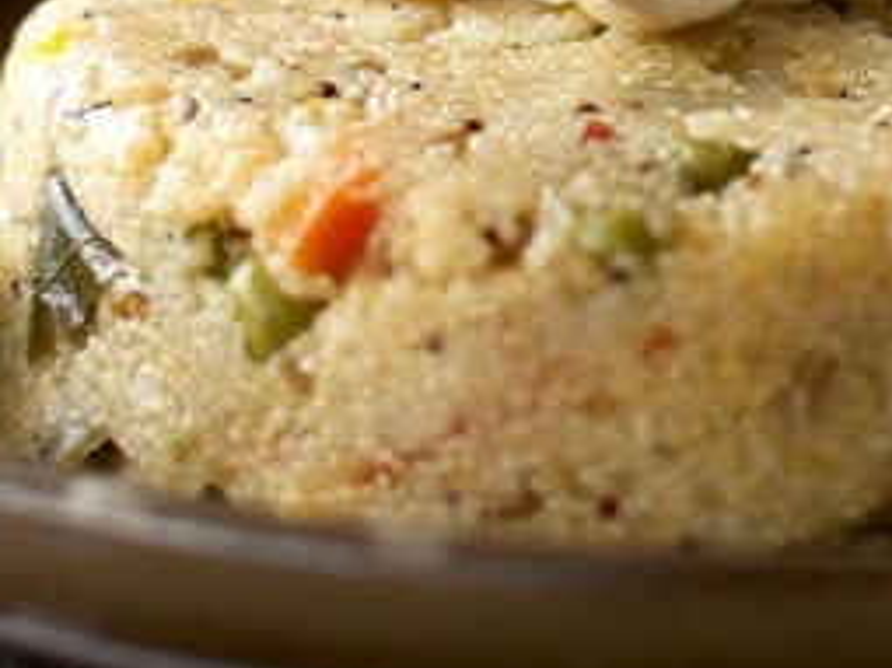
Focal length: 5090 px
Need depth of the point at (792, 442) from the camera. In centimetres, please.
38.8cm.
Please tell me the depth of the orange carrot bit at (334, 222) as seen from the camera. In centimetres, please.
39.2cm.
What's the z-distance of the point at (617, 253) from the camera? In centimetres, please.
38.5cm.
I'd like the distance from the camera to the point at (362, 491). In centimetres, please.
39.3cm.
